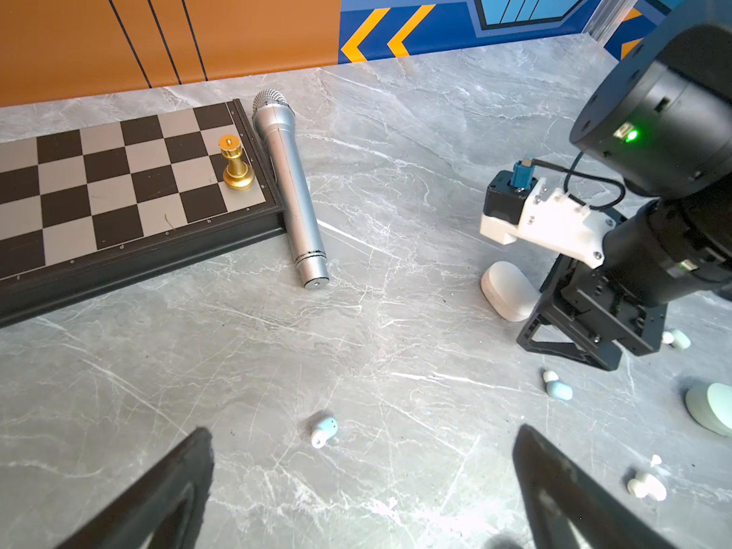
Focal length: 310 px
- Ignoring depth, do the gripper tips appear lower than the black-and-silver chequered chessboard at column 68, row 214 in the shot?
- Yes.
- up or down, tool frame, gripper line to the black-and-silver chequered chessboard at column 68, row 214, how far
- Up: 7 mm.
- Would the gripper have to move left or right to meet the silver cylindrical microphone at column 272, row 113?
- Left.
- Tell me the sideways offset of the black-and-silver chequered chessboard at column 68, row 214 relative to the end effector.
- Left: 253 mm.
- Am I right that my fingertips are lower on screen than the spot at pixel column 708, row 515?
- No.
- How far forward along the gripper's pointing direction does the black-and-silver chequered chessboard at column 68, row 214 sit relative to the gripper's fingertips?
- Approximately 200 mm.
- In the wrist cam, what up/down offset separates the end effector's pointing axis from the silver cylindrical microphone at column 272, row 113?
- Up: 79 mm.
